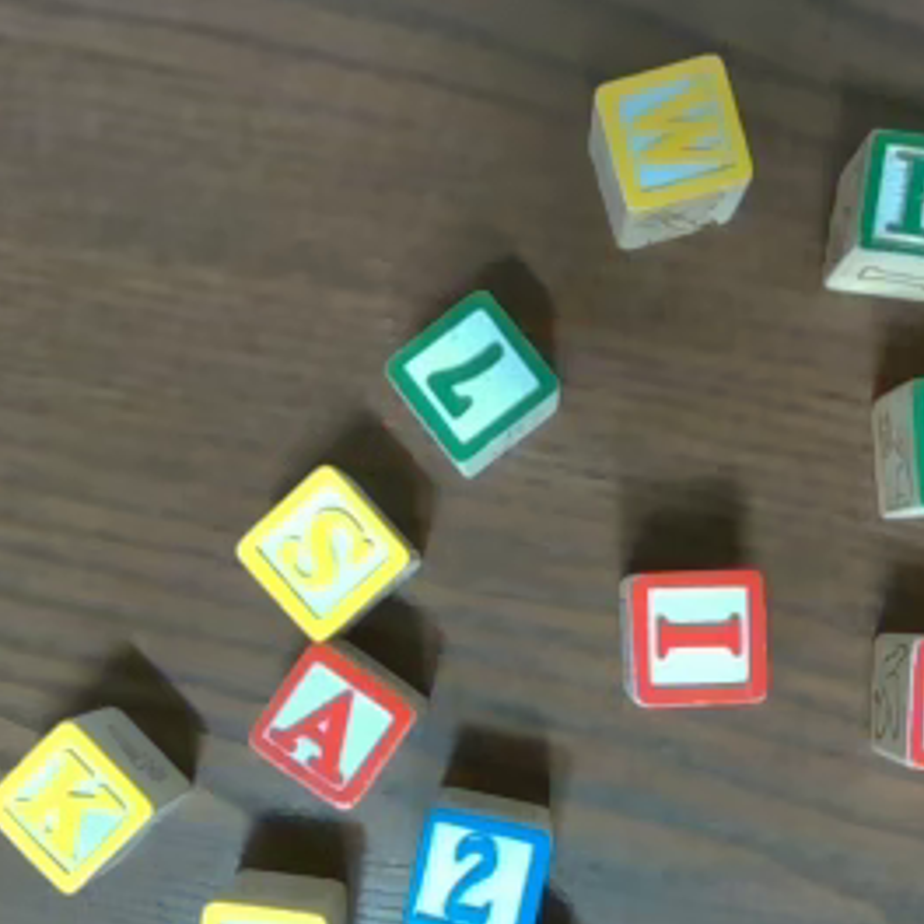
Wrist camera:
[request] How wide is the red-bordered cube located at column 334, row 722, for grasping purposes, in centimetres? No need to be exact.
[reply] The red-bordered cube located at column 334, row 722: about 3cm.
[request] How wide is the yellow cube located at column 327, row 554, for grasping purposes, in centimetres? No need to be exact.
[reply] The yellow cube located at column 327, row 554: about 3cm.
